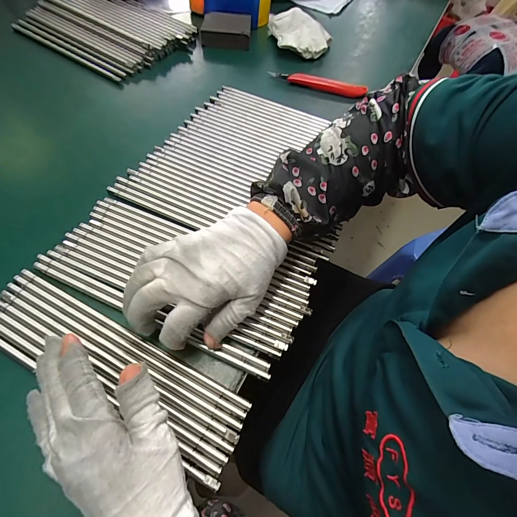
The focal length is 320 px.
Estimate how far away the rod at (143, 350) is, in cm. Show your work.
Edge pixels: (14, 282), (241, 416)
Real size across the line of sight ≈ 23.0 cm
Size in pixels = √((241 − 14)² + (416 − 282)²) = 264 px
Distance = focal length × real size ÷ size in pixels = 320 × 23.0 ÷ 264 = 27.9 cm
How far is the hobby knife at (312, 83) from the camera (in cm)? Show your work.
Edge pixels: (269, 73), (366, 94)
Real size across the line of sight ≈ 15.5 cm
Size in pixels = √((366 − 269)² + (94 − 73)²) = 99 px
Distance = focal length × real size ÷ size in pixels = 320 × 15.5 ÷ 99 = 50.1 cm
